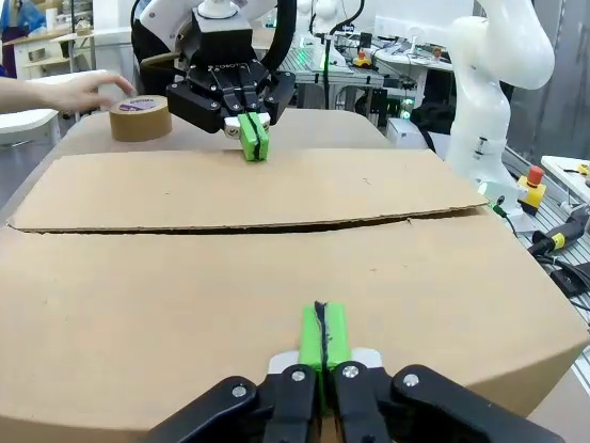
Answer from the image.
Comparing how far the spot at column 398, row 8 and the spot at column 85, row 320 are from the camera, the farther is the spot at column 398, row 8.
In camera coordinates, the spot at column 246, row 406 has a depth of 10.1 centimeters.
The distance from the spot at column 398, row 8 to the spot at column 91, row 299 is 289.5 centimeters.
Relative to the camera, the spot at column 118, row 133 sits at a depth of 69.1 centimeters.
Looking at the spot at column 190, row 227 and the spot at column 91, row 299, the camera sits closer to the spot at column 91, row 299.
